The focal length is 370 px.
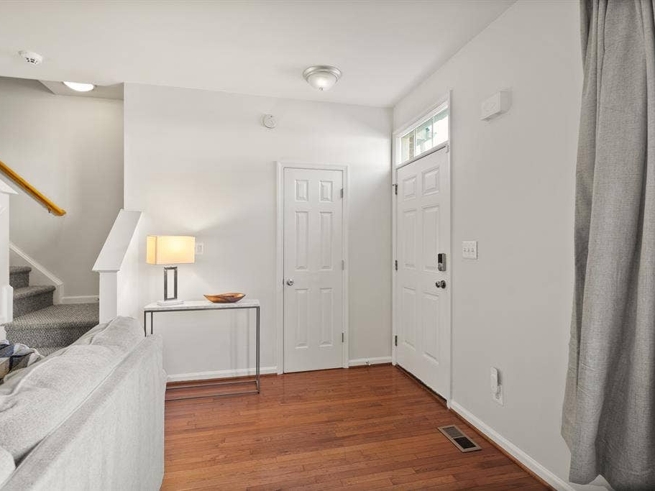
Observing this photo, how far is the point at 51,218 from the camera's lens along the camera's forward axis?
376cm

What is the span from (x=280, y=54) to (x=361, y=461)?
2752 millimetres

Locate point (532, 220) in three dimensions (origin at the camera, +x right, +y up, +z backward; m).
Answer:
(1.12, 0.14, -2.03)

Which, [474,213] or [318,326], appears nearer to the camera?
[474,213]

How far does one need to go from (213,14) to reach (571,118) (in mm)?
2069

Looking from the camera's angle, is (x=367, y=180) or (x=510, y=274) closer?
(x=510, y=274)

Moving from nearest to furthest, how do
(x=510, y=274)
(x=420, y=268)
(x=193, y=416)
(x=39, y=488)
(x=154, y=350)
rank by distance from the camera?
1. (x=39, y=488)
2. (x=154, y=350)
3. (x=510, y=274)
4. (x=193, y=416)
5. (x=420, y=268)

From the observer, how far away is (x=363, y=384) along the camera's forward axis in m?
3.27

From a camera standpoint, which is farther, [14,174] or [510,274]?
[14,174]

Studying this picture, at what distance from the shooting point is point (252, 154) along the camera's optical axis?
3.47 meters

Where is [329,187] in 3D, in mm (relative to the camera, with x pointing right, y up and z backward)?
(21, 567, -3633)

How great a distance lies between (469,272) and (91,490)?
2.32 meters

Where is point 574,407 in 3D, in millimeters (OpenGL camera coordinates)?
(1012, -664, -1526)

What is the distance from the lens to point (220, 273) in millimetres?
3382

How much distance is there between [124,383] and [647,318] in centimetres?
182

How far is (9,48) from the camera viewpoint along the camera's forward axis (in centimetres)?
259

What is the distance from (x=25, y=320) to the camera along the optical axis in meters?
2.75

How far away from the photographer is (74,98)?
3.79m

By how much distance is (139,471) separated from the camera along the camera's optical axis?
54.7 inches

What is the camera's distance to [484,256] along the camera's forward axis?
7.95 ft

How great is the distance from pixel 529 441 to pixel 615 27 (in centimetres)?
202

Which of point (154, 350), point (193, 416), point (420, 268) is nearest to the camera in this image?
point (154, 350)

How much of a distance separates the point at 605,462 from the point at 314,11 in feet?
8.61
